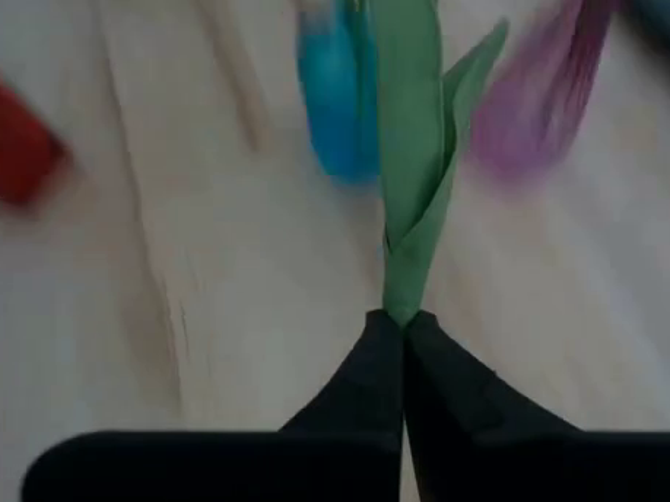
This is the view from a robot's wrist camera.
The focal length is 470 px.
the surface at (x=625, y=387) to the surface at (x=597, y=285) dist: 5.5 cm.
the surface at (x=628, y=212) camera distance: 27.0 cm.
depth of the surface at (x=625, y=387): 23.2 cm.
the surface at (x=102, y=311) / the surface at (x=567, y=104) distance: 26.5 cm.
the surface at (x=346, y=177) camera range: 26.2 cm.
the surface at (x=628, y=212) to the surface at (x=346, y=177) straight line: 16.9 cm.
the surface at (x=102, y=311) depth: 24.3 cm.
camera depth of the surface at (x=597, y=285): 25.2 cm.
